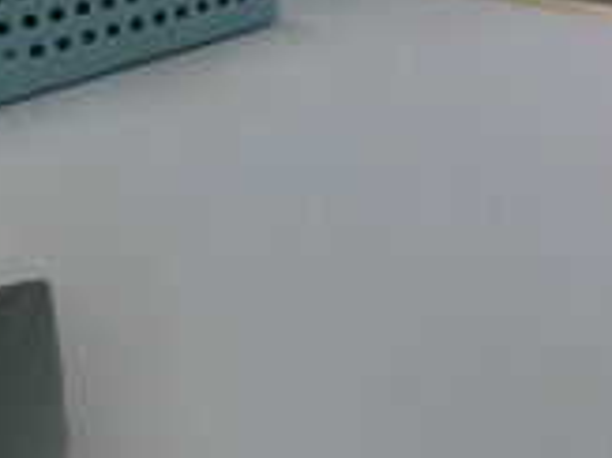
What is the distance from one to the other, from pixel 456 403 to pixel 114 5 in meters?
0.33

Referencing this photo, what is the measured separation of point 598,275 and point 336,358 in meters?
0.09

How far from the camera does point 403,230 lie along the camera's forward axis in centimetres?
29.4

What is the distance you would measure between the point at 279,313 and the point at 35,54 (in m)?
0.26

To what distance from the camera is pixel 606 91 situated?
38.8 cm

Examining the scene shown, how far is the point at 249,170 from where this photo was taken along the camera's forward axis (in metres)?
0.35

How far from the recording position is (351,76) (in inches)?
17.13

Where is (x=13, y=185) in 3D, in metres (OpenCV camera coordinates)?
(-0.123, -0.018, 0.357)

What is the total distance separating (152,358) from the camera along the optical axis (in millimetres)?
244

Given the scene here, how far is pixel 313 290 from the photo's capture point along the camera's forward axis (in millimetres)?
267

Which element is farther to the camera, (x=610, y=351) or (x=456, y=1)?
(x=456, y=1)

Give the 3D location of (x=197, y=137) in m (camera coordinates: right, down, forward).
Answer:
(-0.049, -0.042, 0.383)

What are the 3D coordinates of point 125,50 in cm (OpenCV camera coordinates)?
(-9.9, -9.9, 46.8)

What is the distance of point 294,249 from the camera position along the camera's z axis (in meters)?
0.29

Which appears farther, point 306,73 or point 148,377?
point 306,73

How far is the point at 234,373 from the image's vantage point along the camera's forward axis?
23.5 cm

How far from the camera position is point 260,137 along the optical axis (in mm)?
376

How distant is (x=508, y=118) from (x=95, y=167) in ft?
0.61

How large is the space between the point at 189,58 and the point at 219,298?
253 millimetres

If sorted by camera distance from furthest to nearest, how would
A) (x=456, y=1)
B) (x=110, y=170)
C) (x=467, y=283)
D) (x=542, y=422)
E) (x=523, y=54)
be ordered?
(x=456, y=1)
(x=523, y=54)
(x=110, y=170)
(x=467, y=283)
(x=542, y=422)

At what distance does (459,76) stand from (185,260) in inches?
7.91

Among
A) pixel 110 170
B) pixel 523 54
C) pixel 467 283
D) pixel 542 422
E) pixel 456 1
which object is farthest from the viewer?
pixel 456 1

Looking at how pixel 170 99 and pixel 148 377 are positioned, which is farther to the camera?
pixel 170 99
